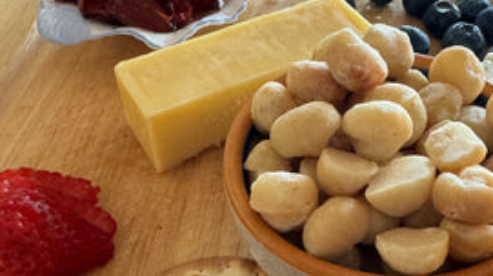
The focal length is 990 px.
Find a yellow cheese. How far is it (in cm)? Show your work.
Location: (219, 75)
Opposite edges: (131, 128), (346, 2)
Span in pixels = √((346 − 131)² + (128 − 2)²) = 249 px
Real span ≈ 9.3 cm
Depth = focal length × real span ÷ span in pixels = 990 × 9.3 ÷ 249 = 37.0 cm
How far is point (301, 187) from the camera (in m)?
0.284
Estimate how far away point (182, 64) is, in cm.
37.5
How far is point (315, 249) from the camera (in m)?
0.283
